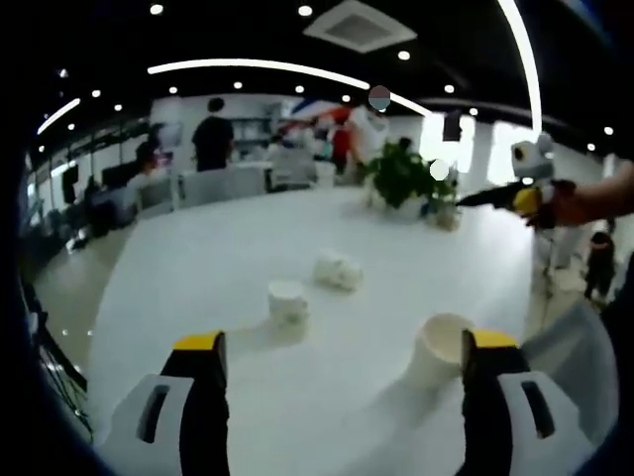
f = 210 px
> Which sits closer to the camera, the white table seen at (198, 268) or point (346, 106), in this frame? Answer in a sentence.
Measured from the camera, the closer of the white table seen at (198, 268) and point (346, 106) is the white table seen at (198, 268).
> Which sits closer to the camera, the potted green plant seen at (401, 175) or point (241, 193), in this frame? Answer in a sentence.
Measured from the camera, the closer of the potted green plant seen at (401, 175) and point (241, 193) is the potted green plant seen at (401, 175).
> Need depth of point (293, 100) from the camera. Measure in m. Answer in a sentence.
The range from the camera to point (293, 100) is 4.283 metres.
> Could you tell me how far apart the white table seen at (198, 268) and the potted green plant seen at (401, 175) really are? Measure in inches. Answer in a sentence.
The actual distance between the white table seen at (198, 268) and the potted green plant seen at (401, 175) is close to 27.6 inches.
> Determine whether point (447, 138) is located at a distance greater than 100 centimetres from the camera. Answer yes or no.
Yes.
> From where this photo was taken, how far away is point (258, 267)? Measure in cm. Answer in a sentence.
Point (258, 267) sits 46.0 centimetres from the camera.
